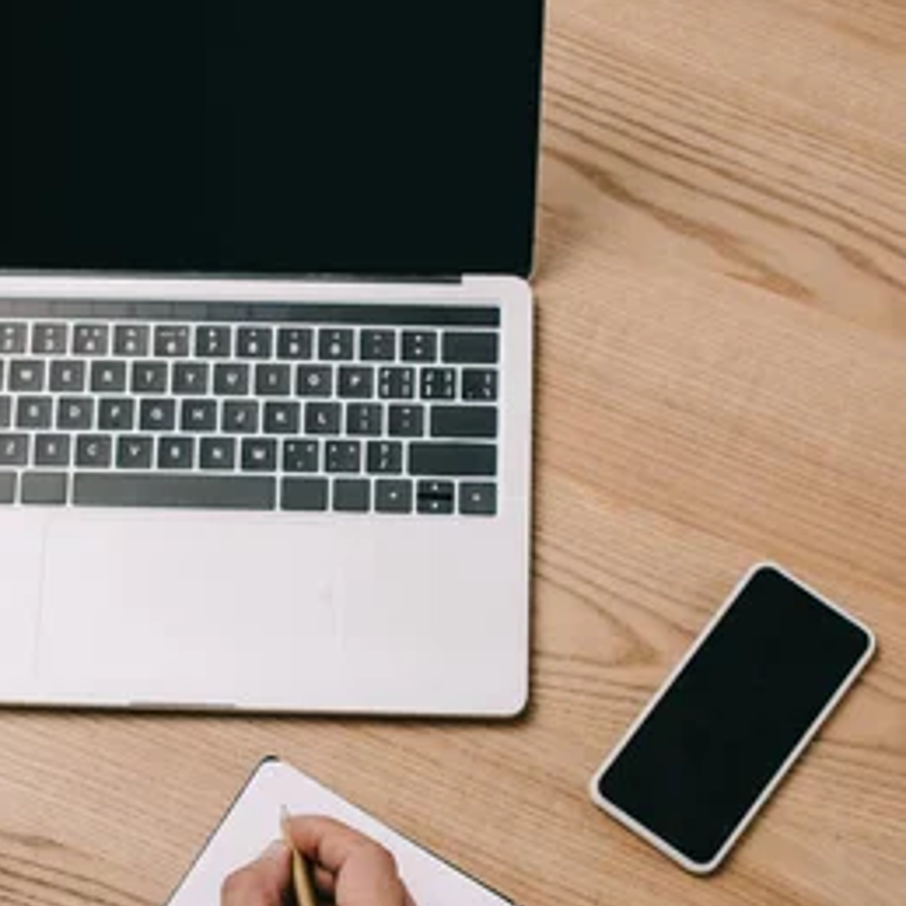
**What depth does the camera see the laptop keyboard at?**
4.5 feet

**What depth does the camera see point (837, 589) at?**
4.4 feet

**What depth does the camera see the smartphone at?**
4.3 feet

